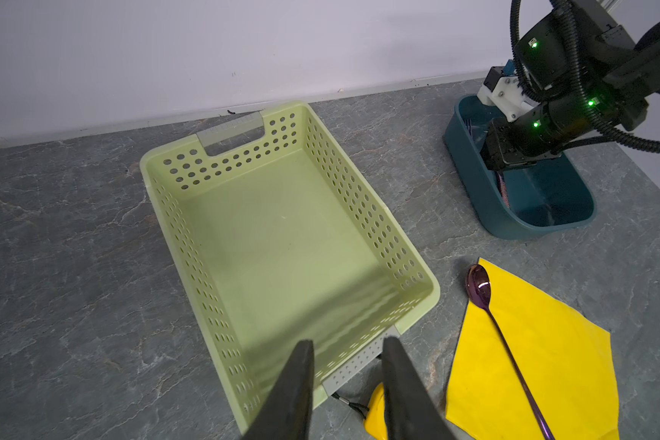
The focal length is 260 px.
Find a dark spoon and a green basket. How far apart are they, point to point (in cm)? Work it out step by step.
Dark spoon: pixel (477, 279), depth ≈ 34.2 cm
Green basket: pixel (299, 262), depth ≈ 33.6 cm
Offset in the image plane ≈ 23.7 cm
Depth offset = 34.2 − 33.6 = 0.6 cm
Distance = √(offset in the image plane² + depth offset²) = √(23.7² + 0.6²) = 23.7 cm
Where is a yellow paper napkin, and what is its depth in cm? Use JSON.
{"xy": [560, 347], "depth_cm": 33.7}
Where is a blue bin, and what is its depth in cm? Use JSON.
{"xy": [550, 197], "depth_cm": 43.7}
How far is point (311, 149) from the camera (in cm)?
39.0
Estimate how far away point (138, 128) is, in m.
0.41
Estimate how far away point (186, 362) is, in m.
0.27
